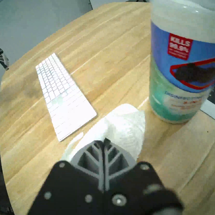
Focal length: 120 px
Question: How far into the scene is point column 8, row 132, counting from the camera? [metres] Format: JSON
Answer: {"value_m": 0.340}

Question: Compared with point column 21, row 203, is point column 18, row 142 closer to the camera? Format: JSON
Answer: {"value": false}

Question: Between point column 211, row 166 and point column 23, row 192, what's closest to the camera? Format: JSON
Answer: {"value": "point column 211, row 166"}

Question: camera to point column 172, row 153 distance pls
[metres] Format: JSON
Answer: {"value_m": 0.211}

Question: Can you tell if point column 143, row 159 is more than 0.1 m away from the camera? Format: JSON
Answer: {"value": true}

